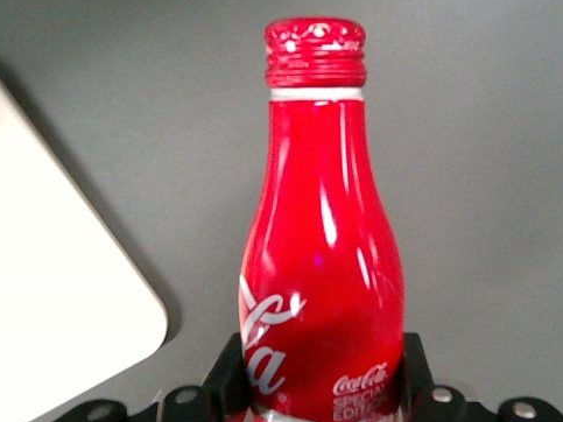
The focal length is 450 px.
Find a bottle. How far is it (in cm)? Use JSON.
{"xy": [321, 281], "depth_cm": 11.0}
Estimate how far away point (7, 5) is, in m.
0.312
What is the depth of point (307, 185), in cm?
11.1
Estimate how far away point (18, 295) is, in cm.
35.6
